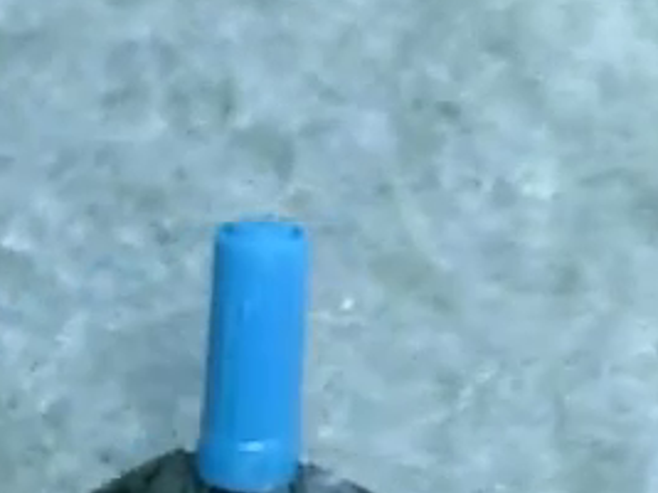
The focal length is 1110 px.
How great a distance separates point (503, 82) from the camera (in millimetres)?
141

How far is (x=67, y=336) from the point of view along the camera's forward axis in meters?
0.14

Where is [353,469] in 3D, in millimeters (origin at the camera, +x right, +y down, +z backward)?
(3, 30, -147)

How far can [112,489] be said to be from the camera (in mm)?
118

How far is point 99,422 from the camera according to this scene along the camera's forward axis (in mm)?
145

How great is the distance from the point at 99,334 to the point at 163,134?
0.089 ft

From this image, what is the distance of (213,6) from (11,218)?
3.7 centimetres

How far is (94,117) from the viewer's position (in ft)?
0.46

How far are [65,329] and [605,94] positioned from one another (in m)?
0.07

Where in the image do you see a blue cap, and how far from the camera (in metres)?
(257, 341), 0.112 metres

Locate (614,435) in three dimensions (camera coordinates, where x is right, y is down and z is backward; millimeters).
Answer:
(38, 25, -148)

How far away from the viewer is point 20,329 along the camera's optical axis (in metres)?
0.14

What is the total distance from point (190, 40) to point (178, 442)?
52 mm

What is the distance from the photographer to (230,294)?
11.2 cm

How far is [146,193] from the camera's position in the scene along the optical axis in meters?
0.14
